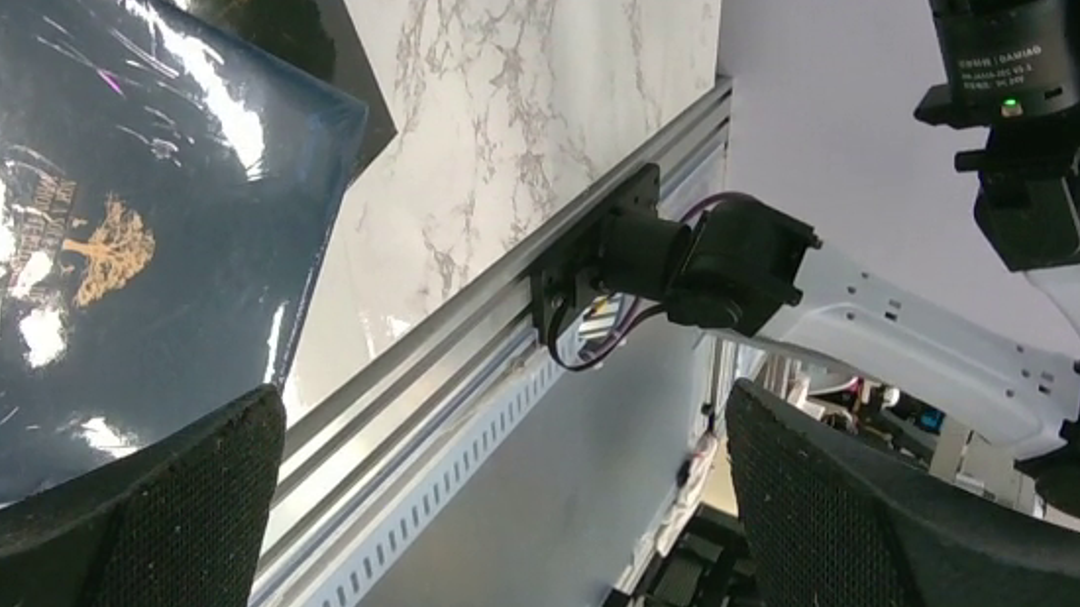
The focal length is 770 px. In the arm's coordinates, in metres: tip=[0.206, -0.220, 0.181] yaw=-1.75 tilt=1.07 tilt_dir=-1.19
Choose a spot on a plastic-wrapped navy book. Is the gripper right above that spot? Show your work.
Plastic-wrapped navy book: at (107, 181)
Where the gripper would land: (101, 258)
Offset right in the picture ≈ 0.006 m
Offset up in the picture ≈ 0.021 m
Picture right, in the arm's axes = (cos(yaw), sin(yaw)) = (cos(-1.75), sin(-1.75)) = (-0.178, -0.984)
Picture up, in the arm's axes = (-sin(yaw), cos(yaw)) = (0.984, -0.178)
Move = offset right · picture right + offset up · picture up = 0.006 · (-0.178, -0.984) + 0.021 · (0.984, -0.178) = (0.020, -0.010) m
Goal = tip + move = (0.206, -0.220) + (0.020, -0.010) = (0.226, -0.230) m
Distance to move = √(0.020² + (-0.010)²) = 0.022 m
Lined up (within 0.02 m)? 0.022 ≥ 0.02, so no
